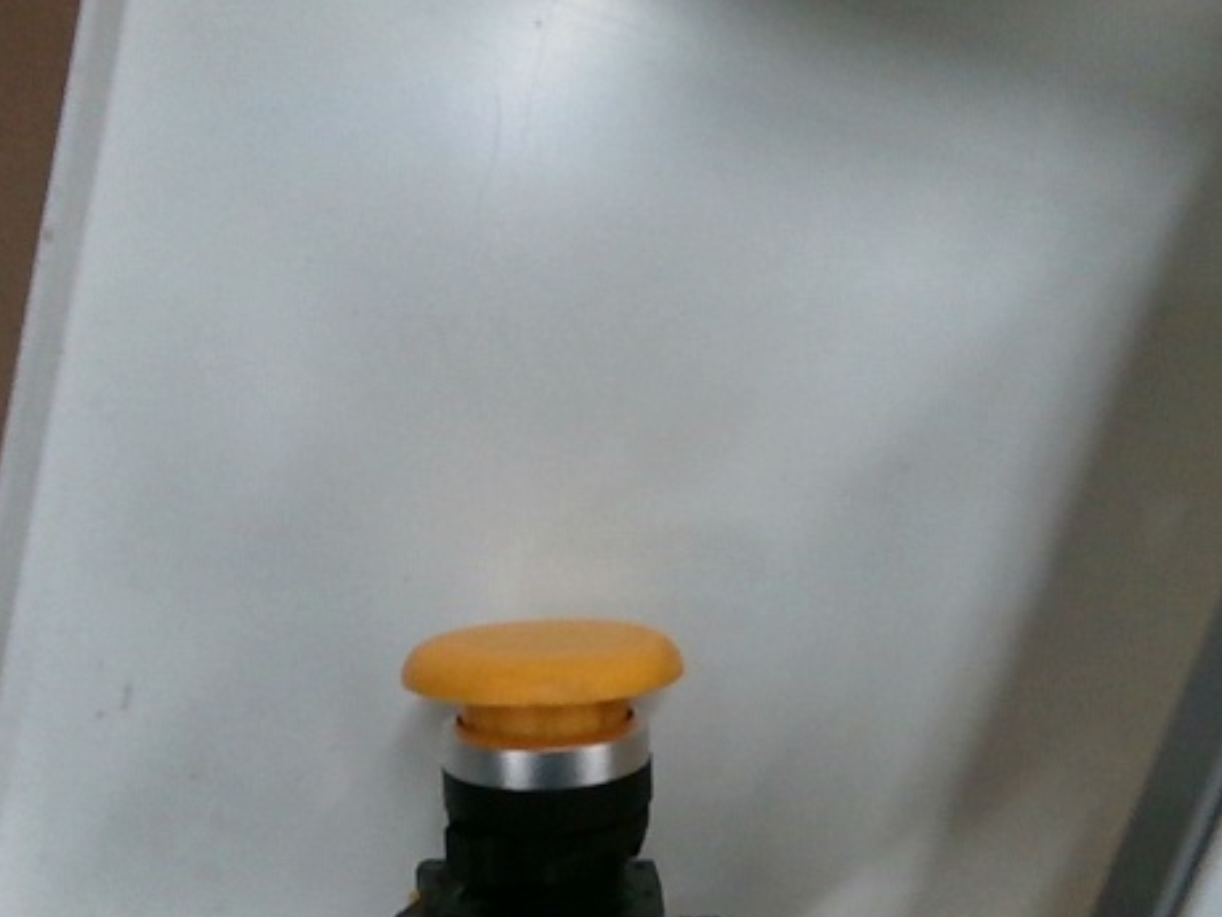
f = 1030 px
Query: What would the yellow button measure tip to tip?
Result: 35mm.
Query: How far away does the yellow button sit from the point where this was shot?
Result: 135mm.
